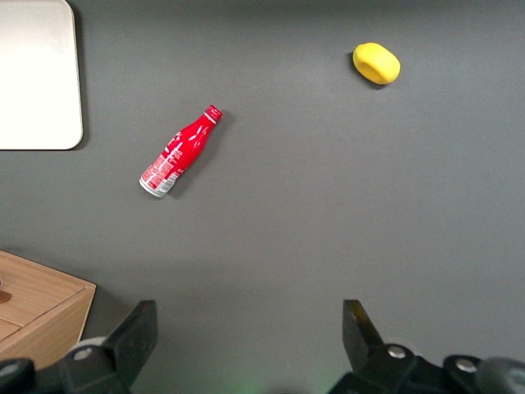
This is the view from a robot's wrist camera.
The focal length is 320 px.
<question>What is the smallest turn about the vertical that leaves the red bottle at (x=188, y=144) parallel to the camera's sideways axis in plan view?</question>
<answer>About 48 degrees.</answer>
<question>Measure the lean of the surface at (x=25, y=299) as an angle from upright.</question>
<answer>About 2 degrees.</answer>
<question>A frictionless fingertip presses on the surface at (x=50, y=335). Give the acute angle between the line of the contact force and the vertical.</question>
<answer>About 87 degrees.</answer>
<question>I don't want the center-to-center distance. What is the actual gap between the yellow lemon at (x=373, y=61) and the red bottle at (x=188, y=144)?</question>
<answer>About 0.243 m.</answer>
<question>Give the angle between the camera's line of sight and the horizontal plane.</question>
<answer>About 83 degrees.</answer>
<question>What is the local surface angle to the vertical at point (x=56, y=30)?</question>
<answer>About 89 degrees.</answer>
